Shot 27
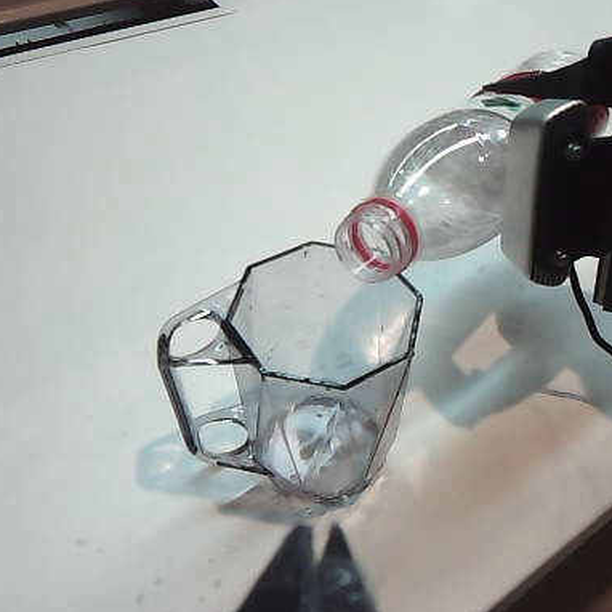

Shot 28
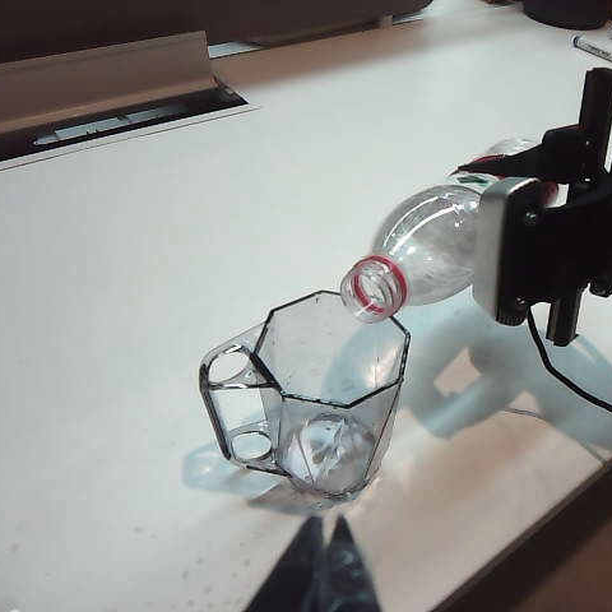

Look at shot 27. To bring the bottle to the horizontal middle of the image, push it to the left.
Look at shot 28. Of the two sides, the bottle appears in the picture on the right.
